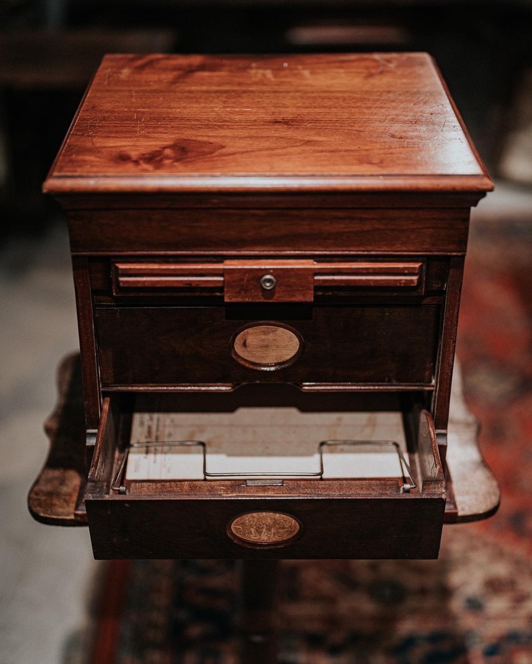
Straight-line distance, the oval inlay medallion at pixel 265,528 to the antique wooden filing cabinet at pixel 265,304: 21.1 cm.
The oval inlay medallion at pixel 265,528 appears at a camera distance of 118.1 cm.
The estimated depth of the antique wooden filing cabinet from the camera is 119.3 cm.
The drawer front panel at pixel 312,537 has a depth from the camera of 118.9 cm.
From where the picture was taken, the upper drawer front at pixel 268,344 is about 121.5 cm away.
The distance between the lens and the spot at pixel 179,404 is 133.1 cm.
Along the camera's viewing axis, the spot at pixel 231,315 is 119.8 cm out.
